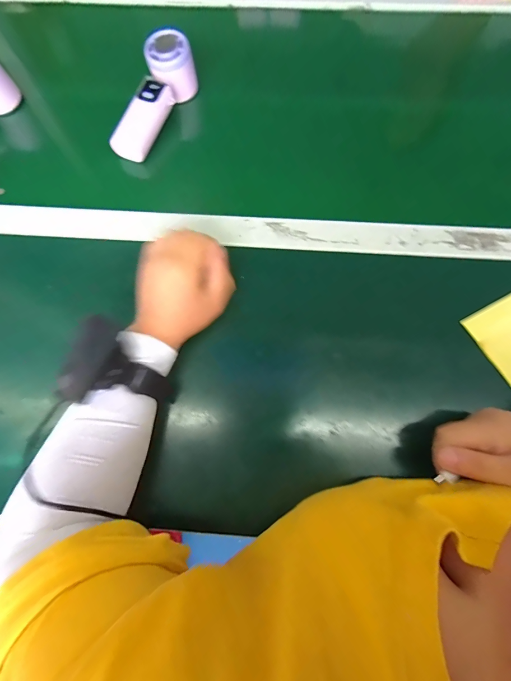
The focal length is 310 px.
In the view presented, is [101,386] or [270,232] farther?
[270,232]

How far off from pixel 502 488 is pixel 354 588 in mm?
146

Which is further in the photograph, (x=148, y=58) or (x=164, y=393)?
(x=148, y=58)

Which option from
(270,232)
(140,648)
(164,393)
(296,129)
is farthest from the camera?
(296,129)

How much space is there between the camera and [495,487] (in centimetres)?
23.5

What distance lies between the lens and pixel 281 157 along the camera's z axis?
74.7 cm

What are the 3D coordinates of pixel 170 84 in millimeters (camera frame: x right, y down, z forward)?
(-113, -338, 414)

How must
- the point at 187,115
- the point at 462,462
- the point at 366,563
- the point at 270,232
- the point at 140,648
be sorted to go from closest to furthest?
1. the point at 140,648
2. the point at 366,563
3. the point at 462,462
4. the point at 270,232
5. the point at 187,115

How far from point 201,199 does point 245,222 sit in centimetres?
54.3

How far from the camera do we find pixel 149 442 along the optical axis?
29.3 cm

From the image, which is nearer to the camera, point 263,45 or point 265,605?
point 265,605

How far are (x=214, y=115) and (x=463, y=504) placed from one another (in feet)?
2.72

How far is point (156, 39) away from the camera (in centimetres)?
40.2

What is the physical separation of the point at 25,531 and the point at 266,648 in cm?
17.7

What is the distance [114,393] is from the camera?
26.6cm

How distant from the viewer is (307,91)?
0.63 meters

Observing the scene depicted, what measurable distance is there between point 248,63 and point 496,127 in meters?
0.59

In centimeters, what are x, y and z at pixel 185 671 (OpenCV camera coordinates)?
(-2.7, 12.8, 12.1)

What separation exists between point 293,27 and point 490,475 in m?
0.73

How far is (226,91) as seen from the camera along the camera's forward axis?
670mm

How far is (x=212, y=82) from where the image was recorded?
664 millimetres

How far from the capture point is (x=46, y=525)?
8.44 inches

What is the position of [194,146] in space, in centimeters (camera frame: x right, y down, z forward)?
(-14.9, -47.5, 76.8)
